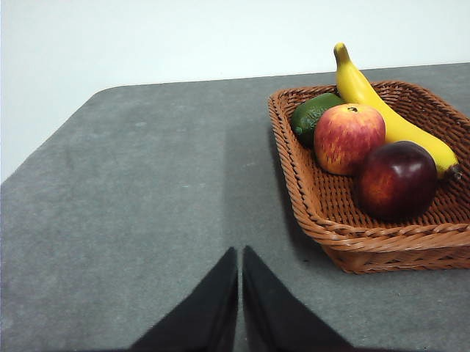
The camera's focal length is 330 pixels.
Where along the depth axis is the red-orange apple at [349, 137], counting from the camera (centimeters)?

Approximately 31.7 cm.

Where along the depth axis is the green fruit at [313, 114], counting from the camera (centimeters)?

Approximately 38.3 cm.

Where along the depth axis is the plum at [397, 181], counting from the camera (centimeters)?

Approximately 25.7 cm.

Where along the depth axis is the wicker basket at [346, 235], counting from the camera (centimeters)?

Approximately 21.0 cm.

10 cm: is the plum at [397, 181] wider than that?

Nope.

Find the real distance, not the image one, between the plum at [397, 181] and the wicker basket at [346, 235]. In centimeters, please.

Approximately 7.9 cm.

